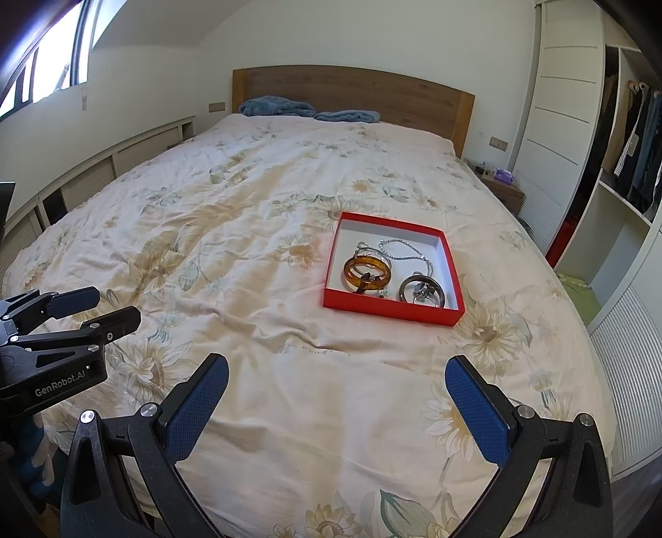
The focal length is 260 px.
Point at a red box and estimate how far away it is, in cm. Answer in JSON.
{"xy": [453, 319], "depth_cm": 34.0}
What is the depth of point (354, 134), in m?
1.203
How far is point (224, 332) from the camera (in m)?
0.297
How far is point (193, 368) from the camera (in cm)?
23.9
